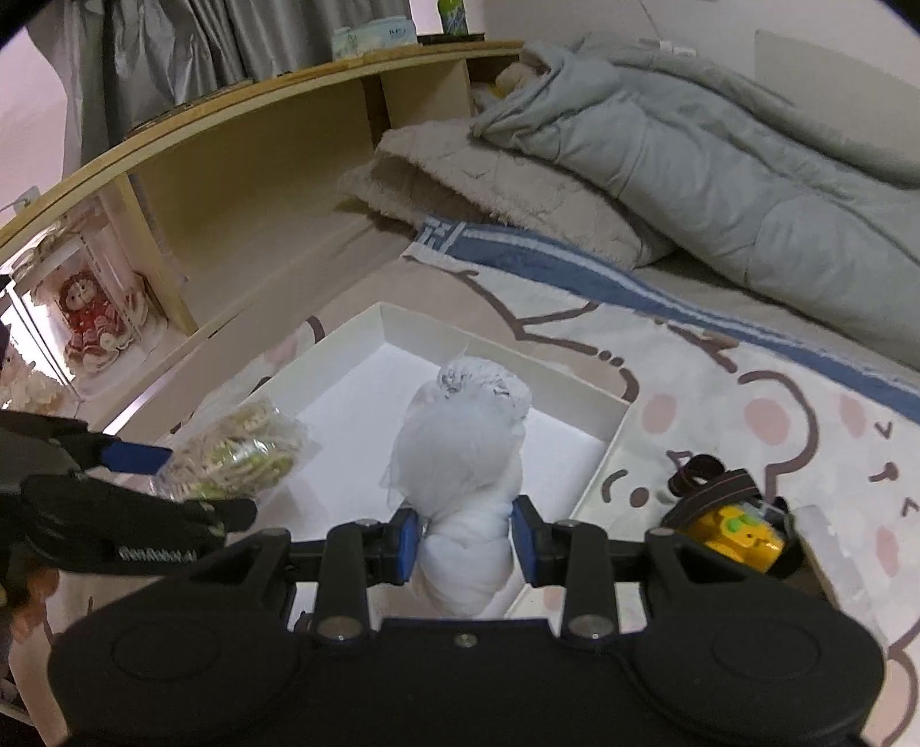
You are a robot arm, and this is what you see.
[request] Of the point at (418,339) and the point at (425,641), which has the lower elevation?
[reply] point at (418,339)
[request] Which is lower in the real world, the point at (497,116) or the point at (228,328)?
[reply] point at (228,328)
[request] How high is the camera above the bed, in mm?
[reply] 293
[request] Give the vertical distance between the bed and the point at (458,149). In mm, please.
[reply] 119
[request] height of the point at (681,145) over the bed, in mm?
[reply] 136
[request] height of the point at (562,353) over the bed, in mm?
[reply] 0
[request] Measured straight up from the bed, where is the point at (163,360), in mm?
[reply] 19
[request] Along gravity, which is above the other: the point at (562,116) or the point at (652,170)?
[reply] point at (562,116)
